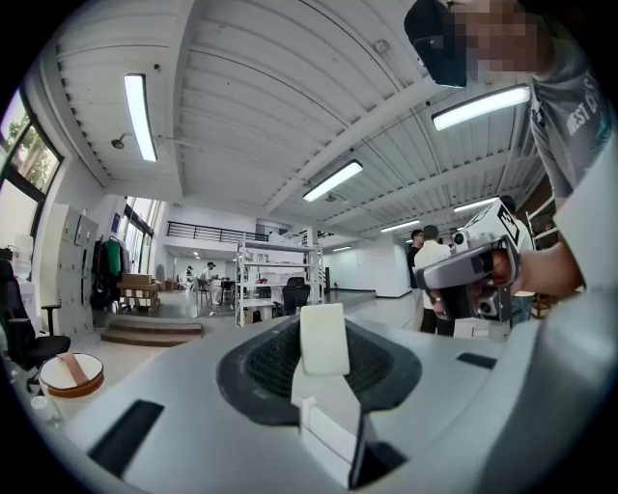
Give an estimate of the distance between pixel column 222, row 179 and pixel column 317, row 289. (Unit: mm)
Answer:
About 3595 mm, straight-line.
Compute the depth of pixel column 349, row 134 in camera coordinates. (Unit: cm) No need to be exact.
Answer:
Pixel column 349, row 134 sits about 151 cm away.
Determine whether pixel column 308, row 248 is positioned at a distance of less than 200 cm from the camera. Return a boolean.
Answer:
false
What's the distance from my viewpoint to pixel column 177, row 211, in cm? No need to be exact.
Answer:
478 cm from the camera.
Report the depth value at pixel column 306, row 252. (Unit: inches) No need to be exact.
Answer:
Roughly 163 in.
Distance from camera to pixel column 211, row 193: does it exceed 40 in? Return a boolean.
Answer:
true
